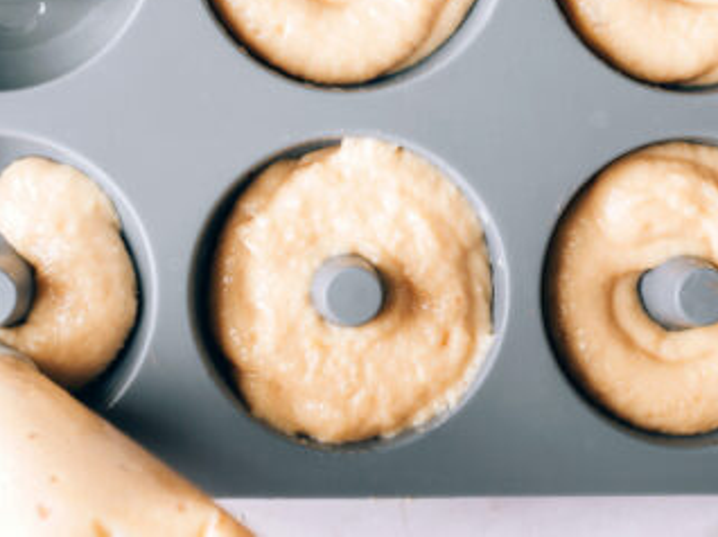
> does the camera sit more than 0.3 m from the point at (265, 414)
Yes.
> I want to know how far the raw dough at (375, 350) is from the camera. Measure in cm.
35.1
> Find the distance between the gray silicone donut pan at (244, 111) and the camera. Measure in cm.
34.9
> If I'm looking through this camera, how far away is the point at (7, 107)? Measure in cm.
34.9
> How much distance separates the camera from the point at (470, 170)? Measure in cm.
35.1
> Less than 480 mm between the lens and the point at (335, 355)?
Yes.
